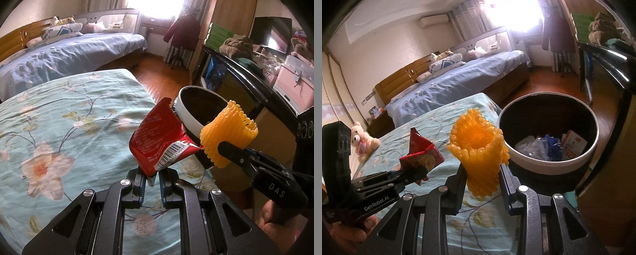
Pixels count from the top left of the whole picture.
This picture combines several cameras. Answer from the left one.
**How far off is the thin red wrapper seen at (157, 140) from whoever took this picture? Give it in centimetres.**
10.1 centimetres

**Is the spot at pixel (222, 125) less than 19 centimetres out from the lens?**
Yes

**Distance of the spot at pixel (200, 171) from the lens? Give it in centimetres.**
18.4 centimetres

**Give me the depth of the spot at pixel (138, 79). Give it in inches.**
56.5 inches

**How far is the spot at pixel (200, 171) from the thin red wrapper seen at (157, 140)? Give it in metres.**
0.129 metres

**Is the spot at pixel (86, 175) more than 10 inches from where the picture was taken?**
No

